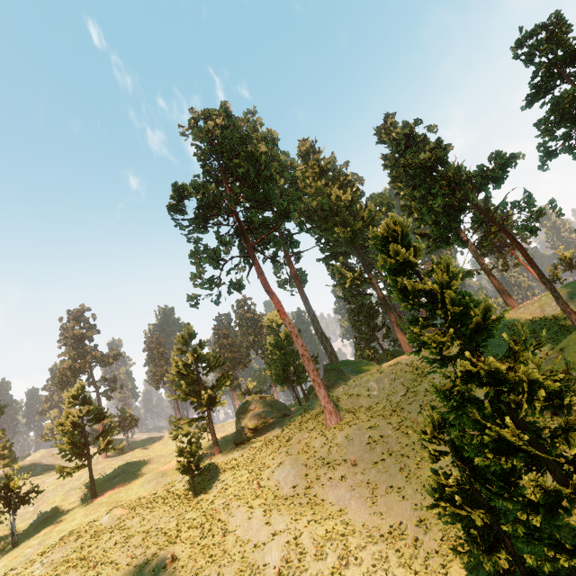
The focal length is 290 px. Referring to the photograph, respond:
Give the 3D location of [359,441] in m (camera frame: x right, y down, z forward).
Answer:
(6.27, 13.45, 25.23)

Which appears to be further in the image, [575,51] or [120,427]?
[120,427]

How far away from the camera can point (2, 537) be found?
32719mm

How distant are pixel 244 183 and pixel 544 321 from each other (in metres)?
38.7

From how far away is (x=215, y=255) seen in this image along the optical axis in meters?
34.7

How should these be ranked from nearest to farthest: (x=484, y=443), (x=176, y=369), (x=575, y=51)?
(x=484, y=443)
(x=575, y=51)
(x=176, y=369)

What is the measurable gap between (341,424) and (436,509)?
17916mm

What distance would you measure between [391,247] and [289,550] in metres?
20.2

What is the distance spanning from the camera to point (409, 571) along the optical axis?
619 inches

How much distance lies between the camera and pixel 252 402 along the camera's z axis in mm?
38500

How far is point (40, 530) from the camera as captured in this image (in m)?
31.2

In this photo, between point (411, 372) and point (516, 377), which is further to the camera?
point (411, 372)

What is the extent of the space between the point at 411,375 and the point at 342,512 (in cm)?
1659

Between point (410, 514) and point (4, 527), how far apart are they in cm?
4772

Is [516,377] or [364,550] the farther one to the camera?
[364,550]

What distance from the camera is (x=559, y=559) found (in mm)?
8539

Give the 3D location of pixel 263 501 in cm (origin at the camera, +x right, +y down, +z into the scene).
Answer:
(-196, 1692, 2280)

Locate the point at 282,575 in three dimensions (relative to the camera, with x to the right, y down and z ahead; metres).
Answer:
(-0.35, 17.21, 17.23)

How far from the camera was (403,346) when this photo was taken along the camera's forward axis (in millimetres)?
47781

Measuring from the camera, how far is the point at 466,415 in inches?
415

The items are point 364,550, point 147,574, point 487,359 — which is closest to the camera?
point 487,359

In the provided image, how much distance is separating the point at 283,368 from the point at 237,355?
88.7ft

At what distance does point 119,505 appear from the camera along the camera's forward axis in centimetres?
2956
